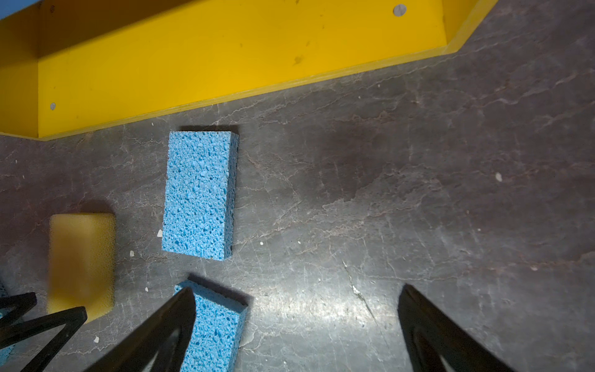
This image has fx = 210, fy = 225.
What is the forward (approach-axis) distance from the jaw tips to the blue sponges at 199,193? Answer: Approximately 4.8 in.
In which direction and by how much should the end effector translate sideways to align with the blue sponges at 199,193? Answer: 3.7 in to the left.
